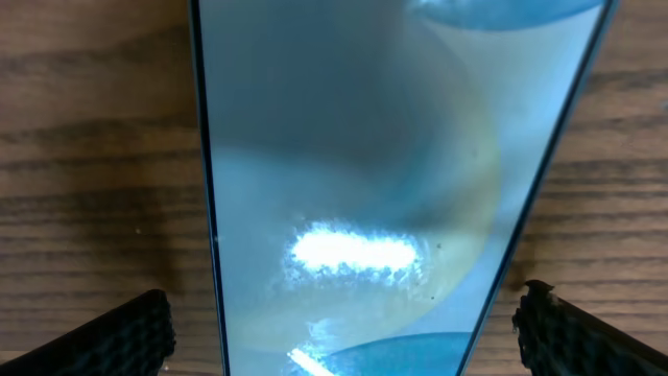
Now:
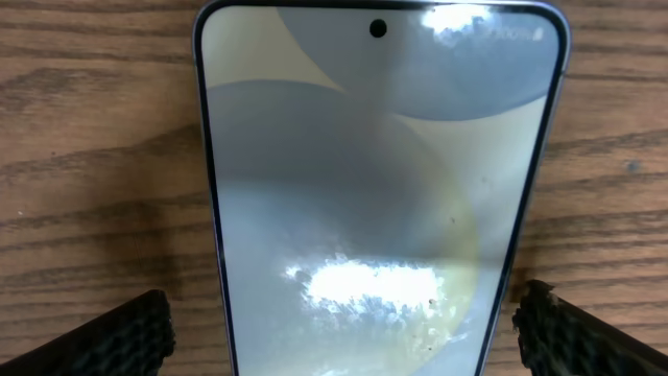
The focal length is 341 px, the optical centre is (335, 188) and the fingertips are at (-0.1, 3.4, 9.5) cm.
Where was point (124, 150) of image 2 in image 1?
[94, 55]
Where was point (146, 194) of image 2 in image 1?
[123, 113]
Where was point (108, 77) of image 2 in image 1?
out of view
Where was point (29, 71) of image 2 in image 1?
out of view
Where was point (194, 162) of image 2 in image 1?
[181, 75]
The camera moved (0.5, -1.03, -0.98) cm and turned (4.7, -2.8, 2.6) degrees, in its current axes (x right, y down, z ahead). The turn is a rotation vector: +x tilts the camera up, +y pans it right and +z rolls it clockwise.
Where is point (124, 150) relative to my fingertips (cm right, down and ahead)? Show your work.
Match in image 1: (94, 55)
Lens distortion: small
Without the rotation = (94, 55) rotated by (-4.7, 2.8, -2.6) degrees = (119, 100)
Shift in y = 100 − 150 = -50 px
Pixels from centre = 100 − 188 = -88 px
Depth = (focal length × move down − pixels from centre × move ahead) / shift = (341 × (-1.03) − (-88) × (-0.98)) / (-50) = (-351.23 − 86.24) / (-50) = -437.47 / (-50) = 8.7 cm
Right of the camera = (x − centre x) × depth / focal length = (124 − 335) × 8.7 / 341 = -5.4 cm
Down from the camera = (y − centre y) × depth / focal length = (150 − 188) × 8.7 / 341 = -1.0 cm
Offset = (right, down, depth) − fingertips = (-5.4, -1.0, 8.7) − (-0.1, 3.4, 9.5) = (-5.3, -4.4, -0.8) cm
Would closing now pinch that exact spot? no
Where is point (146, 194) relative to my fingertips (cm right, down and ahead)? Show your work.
Match in image 1: (123, 113)
Lens distortion: small
Without the rotation = (123, 113) rotated by (-4.7, 2.8, -2.6) degrees = (146, 152)
Shift in y = 152 − 194 = -42 px
Pixels from centre = 152 − 188 = -36 px
Depth = (focal length × move down − pixels from centre × move ahead) / shift = (341 × (-1.03) − (-36) × (-0.98)) / (-42) = (-351.23 − 35.28) / (-42) = -386.51 / (-42) = 9.2 cm
Right of the camera = (x − centre x) × depth / focal length = (146 − 335) × 9.2 / 341 = -5.1 cm
Down from the camera = (y − centre y) × depth / focal length = (194 − 188) × 9.2 / 341 = 0.2 cm
Offset = (right, down, depth) − fingertips = (-5.1, 0.2, 9.2) − (-0.1, 3.4, 9.5) = (-5.0, -3.2, -0.3) cm
Would closing now pinch that exact spot? no
